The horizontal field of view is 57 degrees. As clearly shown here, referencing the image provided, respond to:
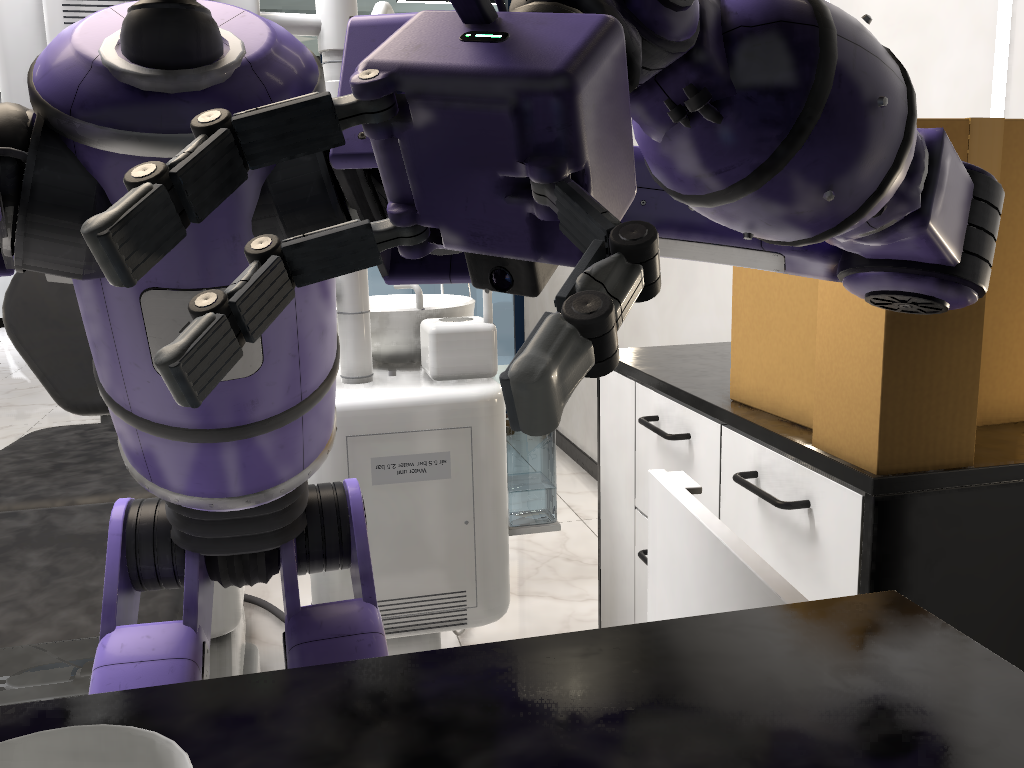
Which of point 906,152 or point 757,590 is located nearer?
point 906,152

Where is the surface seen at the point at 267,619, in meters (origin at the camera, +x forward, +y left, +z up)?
(2.577, 0.675, -0.650)

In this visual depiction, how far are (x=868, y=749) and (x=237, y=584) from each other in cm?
77.1

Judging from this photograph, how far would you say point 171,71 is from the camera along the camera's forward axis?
65.0 centimetres

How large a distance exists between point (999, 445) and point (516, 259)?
93.5cm

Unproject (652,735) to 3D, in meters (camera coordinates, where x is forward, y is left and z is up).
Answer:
(0.425, -0.064, -0.160)

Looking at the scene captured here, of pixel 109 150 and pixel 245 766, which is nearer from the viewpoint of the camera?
pixel 245 766

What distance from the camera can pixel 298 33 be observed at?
161.3cm

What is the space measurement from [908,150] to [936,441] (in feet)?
1.984

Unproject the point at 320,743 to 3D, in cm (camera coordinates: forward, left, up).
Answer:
(42.5, 8.7, -16.4)

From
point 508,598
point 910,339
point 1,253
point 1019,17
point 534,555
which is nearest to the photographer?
point 1,253

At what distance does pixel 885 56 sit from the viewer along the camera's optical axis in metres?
0.474

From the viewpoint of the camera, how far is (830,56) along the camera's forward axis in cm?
43.9

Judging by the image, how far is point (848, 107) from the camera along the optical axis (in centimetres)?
44.9

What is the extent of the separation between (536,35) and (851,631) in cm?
37.1

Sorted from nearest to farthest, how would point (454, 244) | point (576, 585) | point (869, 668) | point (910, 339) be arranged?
point (454, 244) → point (869, 668) → point (910, 339) → point (576, 585)

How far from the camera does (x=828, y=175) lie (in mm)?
464

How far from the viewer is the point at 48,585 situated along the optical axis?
1.418 m

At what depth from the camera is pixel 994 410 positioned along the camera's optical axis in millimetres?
1192

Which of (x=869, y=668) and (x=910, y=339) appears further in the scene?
(x=910, y=339)

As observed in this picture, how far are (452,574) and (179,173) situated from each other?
1.451 meters

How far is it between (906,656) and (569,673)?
17.9 centimetres

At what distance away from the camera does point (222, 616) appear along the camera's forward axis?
1.861 metres
